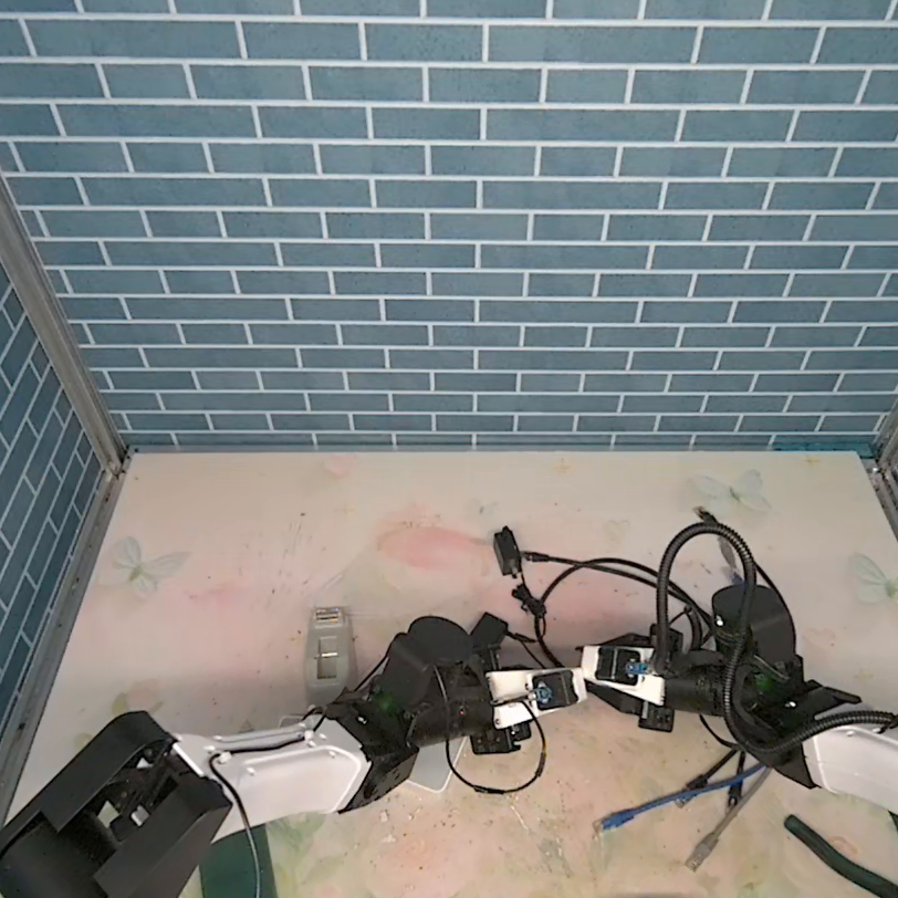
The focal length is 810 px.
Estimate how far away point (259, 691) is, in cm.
99.2
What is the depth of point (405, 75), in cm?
85.8
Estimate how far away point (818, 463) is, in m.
1.25
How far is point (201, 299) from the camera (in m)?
1.07
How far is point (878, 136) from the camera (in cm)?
91.3
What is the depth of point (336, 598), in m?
1.08
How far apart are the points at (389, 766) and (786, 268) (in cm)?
79.8
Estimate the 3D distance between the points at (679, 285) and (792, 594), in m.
0.43
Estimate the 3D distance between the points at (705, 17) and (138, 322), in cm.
77.5
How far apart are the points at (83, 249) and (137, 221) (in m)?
0.08
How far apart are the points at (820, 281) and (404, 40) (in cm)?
59.6
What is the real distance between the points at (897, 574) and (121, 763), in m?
1.01
